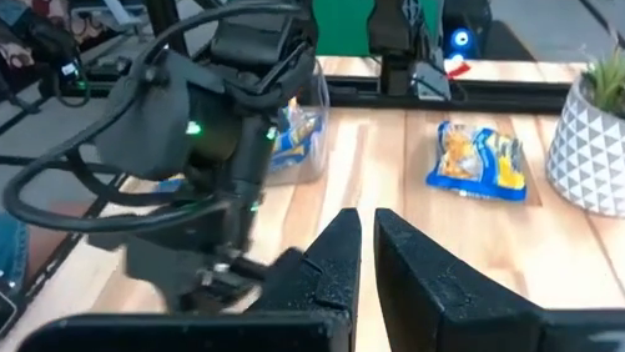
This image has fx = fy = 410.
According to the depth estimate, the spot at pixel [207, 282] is 26.7cm from the camera.
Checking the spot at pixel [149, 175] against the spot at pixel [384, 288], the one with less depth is the spot at pixel [384, 288].
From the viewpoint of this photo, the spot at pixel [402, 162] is 54.8cm away.
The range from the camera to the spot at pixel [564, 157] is 45.6cm.
